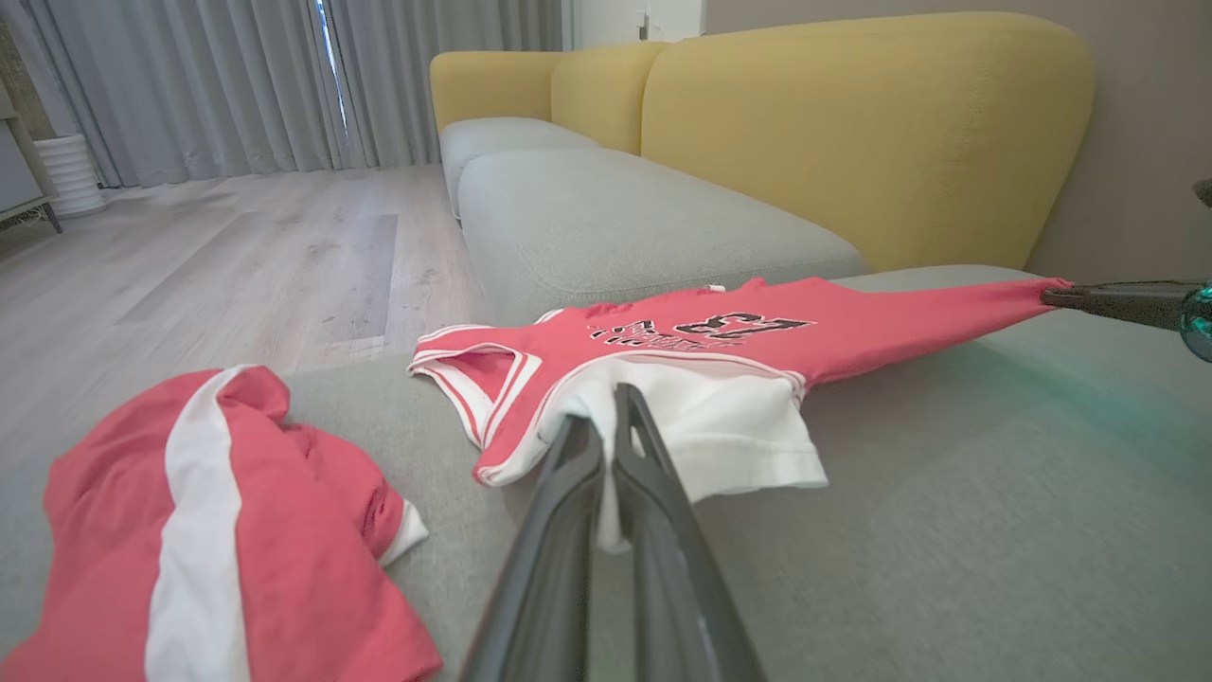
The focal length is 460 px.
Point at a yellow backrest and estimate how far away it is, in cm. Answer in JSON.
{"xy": [894, 126], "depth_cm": 71.6}
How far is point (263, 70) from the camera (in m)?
2.681
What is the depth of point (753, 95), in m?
1.012
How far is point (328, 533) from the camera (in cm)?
18.8
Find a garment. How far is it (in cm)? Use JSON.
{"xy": [229, 517], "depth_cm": 18.7}
